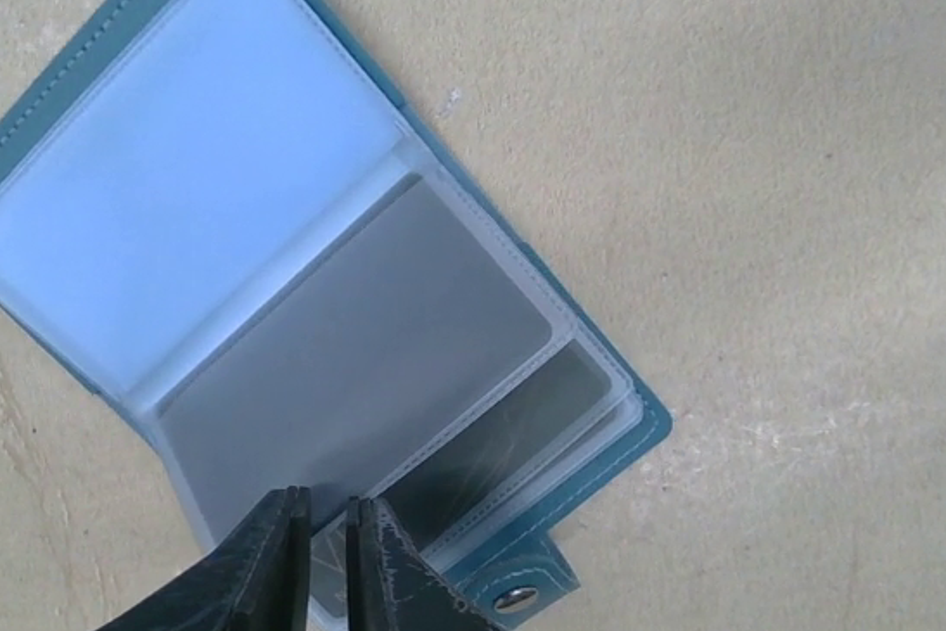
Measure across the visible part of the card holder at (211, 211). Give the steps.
Actual span ≈ 17.5 cm
Edge pixels: (64, 51), (554, 599)
Span in pixels = √((554 - 64)² + (599 - 51)²) = 735 px
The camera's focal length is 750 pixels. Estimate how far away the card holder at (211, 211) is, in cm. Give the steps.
Depth = focal length · actual span / span in pixels = 750 · 17.5 / 735 = 17.9 cm
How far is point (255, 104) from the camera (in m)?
0.171
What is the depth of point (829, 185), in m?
0.169
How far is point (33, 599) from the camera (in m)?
0.209
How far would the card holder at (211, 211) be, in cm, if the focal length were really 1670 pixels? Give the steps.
Depth = focal length · actual span / span in pixels = 1670 · 17.5 / 735 = 39.8 cm
